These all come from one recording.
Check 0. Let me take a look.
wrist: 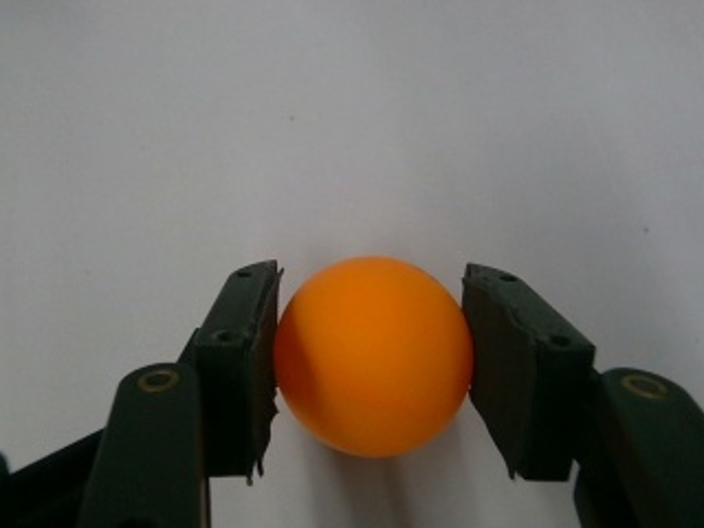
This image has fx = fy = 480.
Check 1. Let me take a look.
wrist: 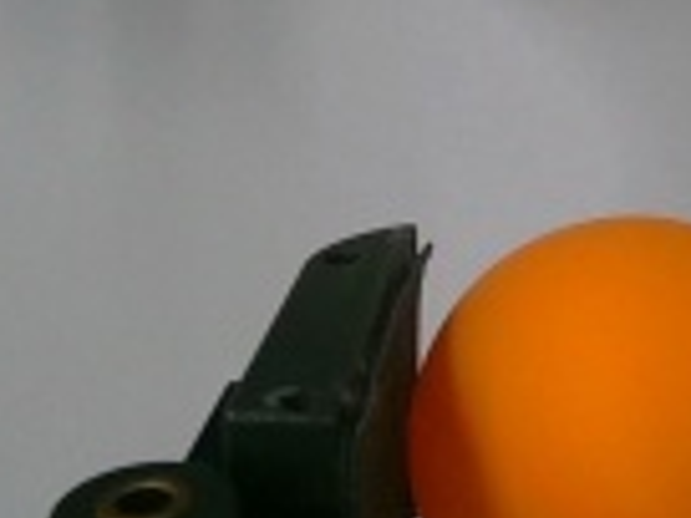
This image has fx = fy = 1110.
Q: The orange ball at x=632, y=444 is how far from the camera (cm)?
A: 6.9 centimeters.
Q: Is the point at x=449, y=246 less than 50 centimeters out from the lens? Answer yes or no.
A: Yes.
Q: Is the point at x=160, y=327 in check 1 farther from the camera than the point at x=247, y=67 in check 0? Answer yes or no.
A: Yes.
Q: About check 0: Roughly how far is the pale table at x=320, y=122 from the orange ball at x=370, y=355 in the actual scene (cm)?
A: 9.2 centimeters.
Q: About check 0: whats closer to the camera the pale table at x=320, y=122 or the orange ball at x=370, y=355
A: The orange ball.
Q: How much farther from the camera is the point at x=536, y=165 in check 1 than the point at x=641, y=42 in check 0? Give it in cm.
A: 9.6 centimeters.
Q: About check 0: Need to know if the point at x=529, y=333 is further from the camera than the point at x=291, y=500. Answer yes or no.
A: No.
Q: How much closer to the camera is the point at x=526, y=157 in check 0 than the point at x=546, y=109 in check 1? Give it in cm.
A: 11.4 centimeters.
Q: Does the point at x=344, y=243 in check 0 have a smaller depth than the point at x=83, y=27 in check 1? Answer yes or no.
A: Yes.
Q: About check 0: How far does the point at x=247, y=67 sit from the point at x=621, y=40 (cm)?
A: 11.6 centimeters.
